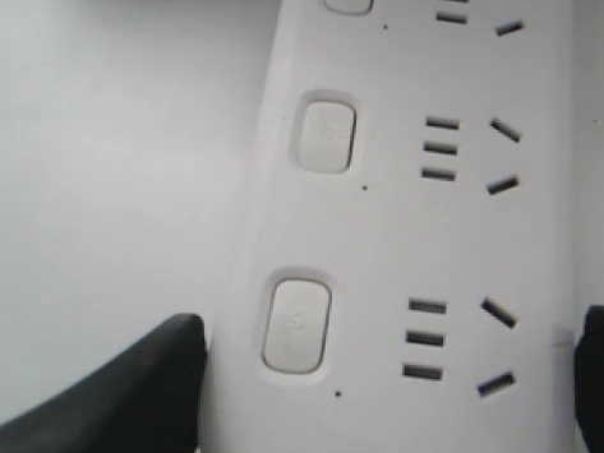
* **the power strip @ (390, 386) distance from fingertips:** 1.3 centimeters
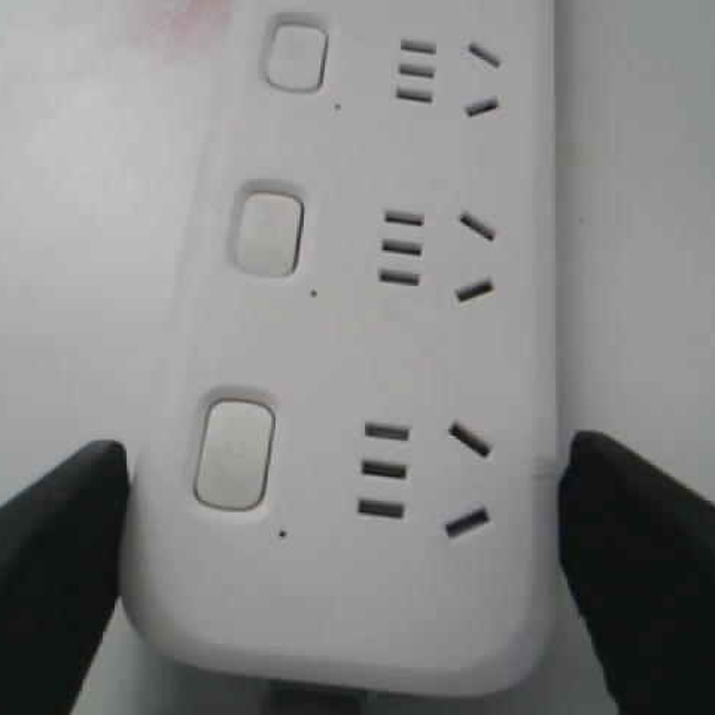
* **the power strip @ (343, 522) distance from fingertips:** 1.2 centimeters
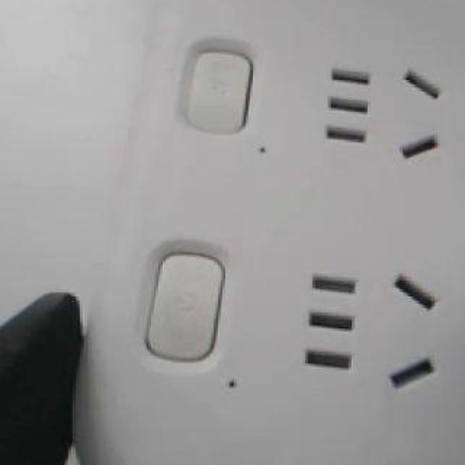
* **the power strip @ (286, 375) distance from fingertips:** 1.4 centimeters
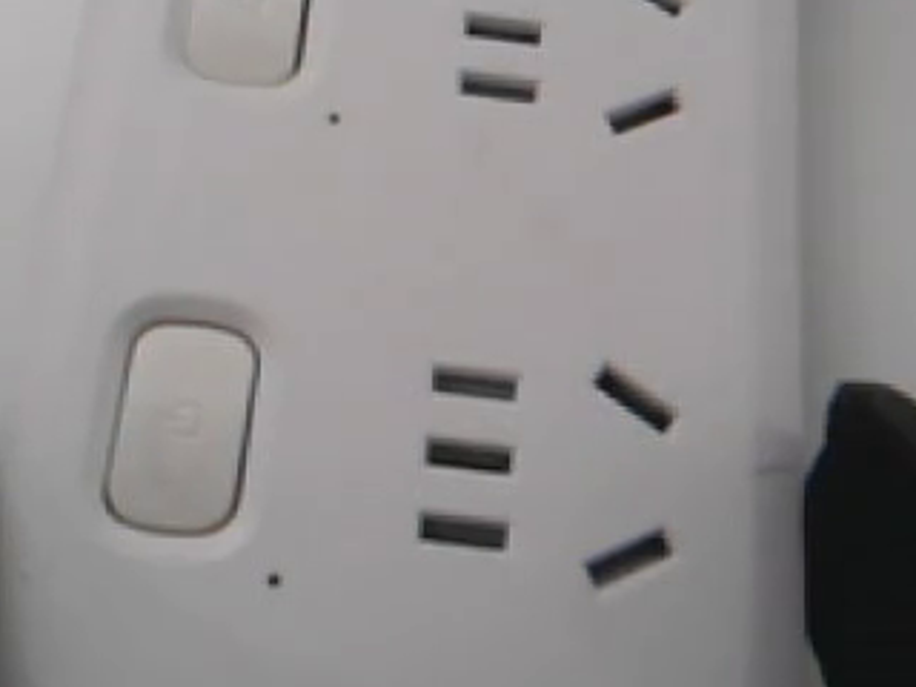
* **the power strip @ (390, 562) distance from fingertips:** 1.2 centimeters
